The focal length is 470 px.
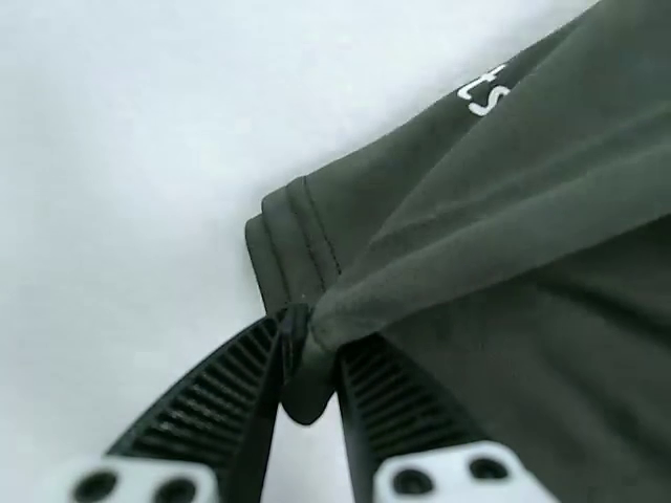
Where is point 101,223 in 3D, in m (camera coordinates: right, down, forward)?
(-0.096, -0.012, 0.195)

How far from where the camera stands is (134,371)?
203 mm

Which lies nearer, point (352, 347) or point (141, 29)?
point (352, 347)

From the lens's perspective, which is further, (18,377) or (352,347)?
(18,377)

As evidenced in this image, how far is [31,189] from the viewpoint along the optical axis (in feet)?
0.647

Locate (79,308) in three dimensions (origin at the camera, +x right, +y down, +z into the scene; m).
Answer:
(-0.109, 0.024, 0.202)

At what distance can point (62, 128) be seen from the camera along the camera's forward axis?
0.627ft

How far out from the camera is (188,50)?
0.586ft

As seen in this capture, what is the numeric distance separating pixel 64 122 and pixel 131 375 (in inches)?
4.25

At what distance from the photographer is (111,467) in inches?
2.88

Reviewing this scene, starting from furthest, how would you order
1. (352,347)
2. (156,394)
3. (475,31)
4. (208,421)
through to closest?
(156,394)
(475,31)
(352,347)
(208,421)

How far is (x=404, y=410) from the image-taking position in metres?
0.090

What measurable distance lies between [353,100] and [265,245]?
0.203 ft

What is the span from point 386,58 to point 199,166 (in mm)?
81

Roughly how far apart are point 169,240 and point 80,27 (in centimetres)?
8.9

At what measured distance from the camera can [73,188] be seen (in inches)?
7.65

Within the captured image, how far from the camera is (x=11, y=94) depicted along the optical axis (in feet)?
0.632

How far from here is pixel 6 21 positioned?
0.619 feet

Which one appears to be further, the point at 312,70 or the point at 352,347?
the point at 312,70

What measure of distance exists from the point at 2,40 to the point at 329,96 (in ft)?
0.449

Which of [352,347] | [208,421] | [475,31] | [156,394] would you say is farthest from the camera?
[156,394]

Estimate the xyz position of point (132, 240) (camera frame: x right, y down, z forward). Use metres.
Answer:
(-0.082, -0.005, 0.194)

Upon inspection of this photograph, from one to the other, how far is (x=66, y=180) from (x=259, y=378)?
0.144 metres
